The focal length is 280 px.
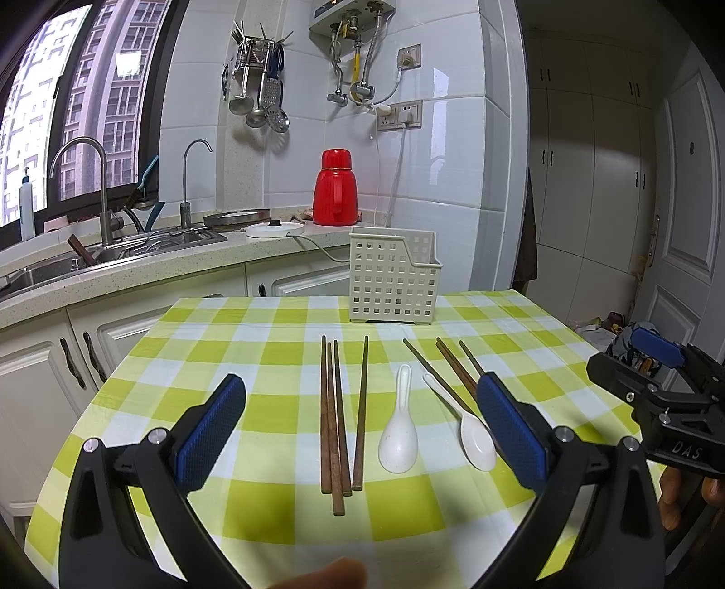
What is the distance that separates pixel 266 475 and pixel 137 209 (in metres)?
1.079

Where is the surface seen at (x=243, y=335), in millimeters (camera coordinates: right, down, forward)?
(-183, 57, 403)

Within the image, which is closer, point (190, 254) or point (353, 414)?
point (353, 414)

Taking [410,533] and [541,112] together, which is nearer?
[410,533]

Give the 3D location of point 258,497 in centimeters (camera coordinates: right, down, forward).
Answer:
(-8.2, 15.9, 17.1)

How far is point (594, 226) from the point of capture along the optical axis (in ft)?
5.153

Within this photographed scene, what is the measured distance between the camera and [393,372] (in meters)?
0.342

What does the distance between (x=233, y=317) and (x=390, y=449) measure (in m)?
0.358

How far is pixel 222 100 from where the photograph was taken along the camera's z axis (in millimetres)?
780

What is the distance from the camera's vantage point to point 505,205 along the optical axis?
0.735 metres

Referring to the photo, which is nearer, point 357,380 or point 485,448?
point 485,448

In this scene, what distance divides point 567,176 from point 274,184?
2.156 meters

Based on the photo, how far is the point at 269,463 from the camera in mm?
206

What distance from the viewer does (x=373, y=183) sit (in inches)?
34.06

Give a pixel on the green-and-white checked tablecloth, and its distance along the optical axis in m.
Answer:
(254, 345), 0.382 m

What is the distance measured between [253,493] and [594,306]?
2513mm

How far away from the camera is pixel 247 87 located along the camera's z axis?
70.0 cm

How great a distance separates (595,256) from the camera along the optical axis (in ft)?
5.312

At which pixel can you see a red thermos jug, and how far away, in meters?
[335,188], 0.744 meters

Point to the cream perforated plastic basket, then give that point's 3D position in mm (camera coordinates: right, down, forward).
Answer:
(392, 277), at (48, -33, 431)
